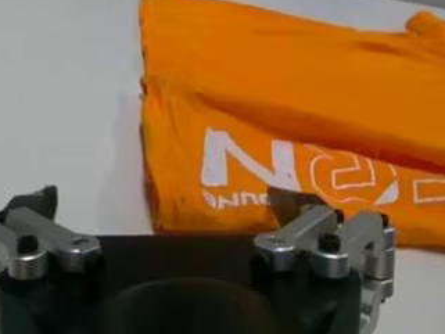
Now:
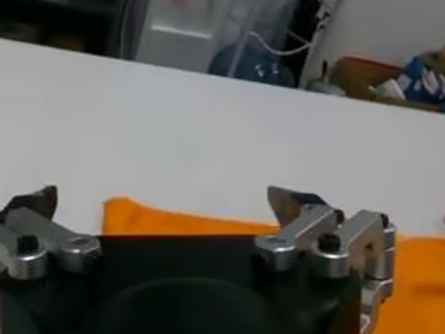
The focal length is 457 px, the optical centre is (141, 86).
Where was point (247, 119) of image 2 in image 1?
out of view
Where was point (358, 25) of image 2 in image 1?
out of view
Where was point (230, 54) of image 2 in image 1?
hidden
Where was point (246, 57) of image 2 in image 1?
hidden
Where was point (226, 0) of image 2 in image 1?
out of view
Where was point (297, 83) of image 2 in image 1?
hidden
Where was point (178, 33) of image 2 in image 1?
out of view
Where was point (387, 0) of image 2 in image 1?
out of view
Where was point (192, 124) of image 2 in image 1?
out of view
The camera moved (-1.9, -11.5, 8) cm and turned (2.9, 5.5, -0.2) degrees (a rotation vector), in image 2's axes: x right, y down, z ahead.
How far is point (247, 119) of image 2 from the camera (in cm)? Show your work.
Same point in image 1: out of view, so can't triangulate
Estimated depth ≈ 49.6 cm
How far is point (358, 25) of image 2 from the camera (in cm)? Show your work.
Same point in image 1: out of view, so can't triangulate
Estimated depth ≈ 219.8 cm
